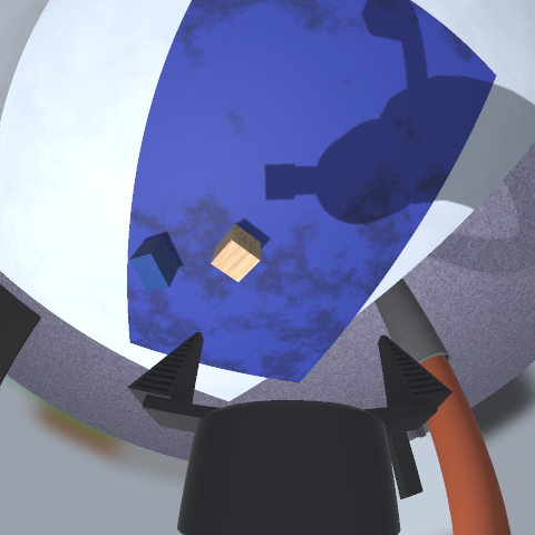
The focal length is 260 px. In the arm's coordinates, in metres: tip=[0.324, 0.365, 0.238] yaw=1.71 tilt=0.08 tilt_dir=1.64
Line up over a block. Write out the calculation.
Block: pixel (154, 264)
Spot straight below the gripper: (279, 219)
Error right in the picture ≈ -0.121 m
Error up in the picture ≈ -0.025 m
Picture right, in the arm's axes = (cos(yaw), sin(yaw)) = (cos(1.71), sin(1.71)) = (-0.139, 0.990)
Picture up, in the arm's axes = (-sin(yaw), cos(yaw)) = (-0.990, -0.139)
Move = error right * picture right + error up * picture up = -0.121 * (-0.139, 0.990) + (-0.025) * (-0.990, -0.139) = (0.042, -0.116) m
New position = tip + move = (0.324, 0.365) + (0.042, -0.116) = (0.366, 0.249) m
Length of the move = sqrt(0.042^2 + (-0.116)^2) = 0.123 m
Lined up before moving (within 0.02 m)? 0.123 >= 0.02, so no
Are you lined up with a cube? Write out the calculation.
Cube: pixel (236, 253)
Spot straight below the gripper: (279, 219)
Error right in the picture ≈ -0.039 m
Error up in the picture ≈ -0.017 m
Picture right, in the arm's axes = (cos(yaw), sin(yaw)) = (cos(1.71), sin(1.71)) = (-0.139, 0.990)
Picture up, in the arm's axes = (-sin(yaw), cos(yaw)) = (-0.990, -0.139)
Move = error right * picture right + error up * picture up = -0.039 * (-0.139, 0.990) + (-0.017) * (-0.990, -0.139) = (0.022, -0.036) m
New position = tip + move = (0.324, 0.365) + (0.022, -0.036) = (0.346, 0.329) m
Length of the move = sqrt(0.022^2 + (-0.036)^2) = 0.042 m
Lined up (within 0.02 m)? 0.042 >= 0.02, so no
